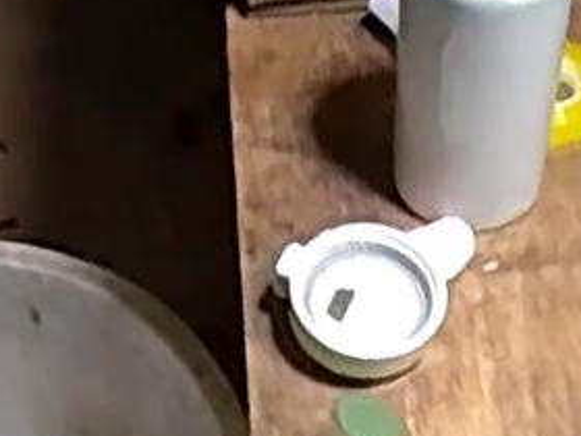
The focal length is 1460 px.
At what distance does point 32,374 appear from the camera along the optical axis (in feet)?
4.172

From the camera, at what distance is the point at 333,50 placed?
0.756 metres

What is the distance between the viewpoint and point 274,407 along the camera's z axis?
24.67 inches

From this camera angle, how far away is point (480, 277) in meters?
0.660

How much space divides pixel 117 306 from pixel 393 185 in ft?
1.745

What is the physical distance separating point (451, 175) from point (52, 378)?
0.689 metres

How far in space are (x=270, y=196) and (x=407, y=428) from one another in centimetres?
15.0

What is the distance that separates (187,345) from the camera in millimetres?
1216

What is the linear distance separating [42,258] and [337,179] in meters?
0.535

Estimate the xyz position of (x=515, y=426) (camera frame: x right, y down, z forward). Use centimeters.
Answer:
(9.6, 8.9, 61.6)

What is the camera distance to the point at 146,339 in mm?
1219

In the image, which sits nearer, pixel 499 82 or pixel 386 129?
pixel 499 82

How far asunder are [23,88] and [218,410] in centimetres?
80.4

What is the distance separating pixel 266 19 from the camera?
757 millimetres

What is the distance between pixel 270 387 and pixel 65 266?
23.15 inches

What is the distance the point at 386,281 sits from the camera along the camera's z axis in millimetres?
644

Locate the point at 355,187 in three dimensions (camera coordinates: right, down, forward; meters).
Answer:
(0.032, -0.014, 0.705)

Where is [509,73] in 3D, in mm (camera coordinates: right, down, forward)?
(92, -61, 614)

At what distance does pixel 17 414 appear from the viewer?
4.331 ft
